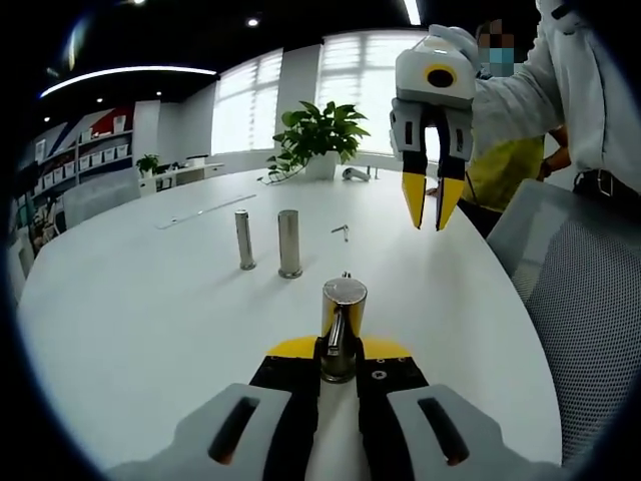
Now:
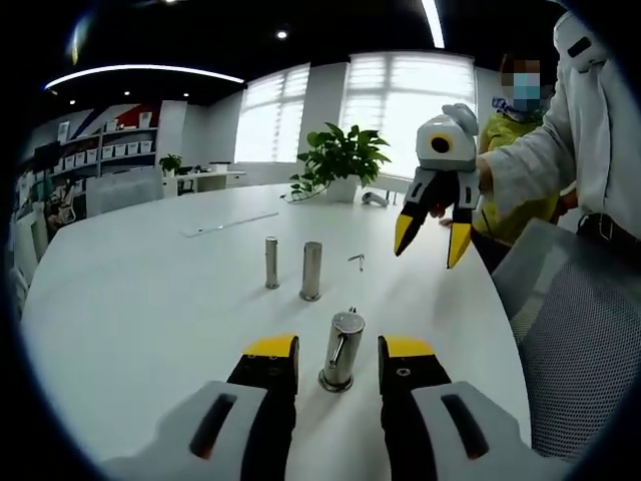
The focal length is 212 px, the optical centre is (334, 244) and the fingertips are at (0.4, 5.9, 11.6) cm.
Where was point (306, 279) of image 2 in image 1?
[284, 253]
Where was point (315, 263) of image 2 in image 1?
[292, 235]
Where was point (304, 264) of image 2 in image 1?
[280, 236]
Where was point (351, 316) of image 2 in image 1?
[346, 282]
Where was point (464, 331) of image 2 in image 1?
[467, 297]
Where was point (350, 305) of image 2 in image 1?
[342, 271]
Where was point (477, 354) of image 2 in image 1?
[485, 321]
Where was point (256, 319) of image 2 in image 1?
[234, 303]
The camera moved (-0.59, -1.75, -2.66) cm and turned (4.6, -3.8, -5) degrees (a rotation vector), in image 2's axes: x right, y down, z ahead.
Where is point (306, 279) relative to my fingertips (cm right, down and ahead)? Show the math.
In image 1: (284, 253)
Lens distortion: small
With the camera's turn undone = (284, 253) rotated by (-4.6, 3.8, 5) degrees = (297, 266)
Shift in y = 266 - 279 = -13 px
Pixels from centre = 266 - 244 = 22 px
Depth = (focal length * move down - pixels from centre * move ahead) / shift = (212 * (-1.75) - 22 * (-2.66)) / (-13) = (-371 - (-58.52)) / (-13) = -312.48 / (-13) = 24.0 cm
Right of the camera = (x - centre x) * depth / focal length = (306 - 334) * 24.0 / 212 = -3.2 cm
Down from the camera = (y - centre y) * depth / focal length = (279 - 244) * 24.0 / 212 = 4.0 cm
From the fingertips = (right, down, depth) - fingertips = (-3.2, 4.0, 24.0) - (0.4, 5.9, 11.6) = (-3.6, -1.9, 12.4) cm
Would closing now pinch that exact spot? no
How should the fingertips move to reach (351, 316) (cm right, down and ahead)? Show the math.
In image 1: (346, 282)
Lens distortion: too large to triangulate
Depth: about 12.2 cm
Right of the camera: about 1.0 cm
Down from the camera: about 4.3 cm
From the fingertips = (right, down, depth) - fingertips = (1.0, 4.3, 12.2) - (0.4, 5.9, 11.6) = (0.6, -1.6, 0.6) cm
Would closing now pinch that exact spot? maybe
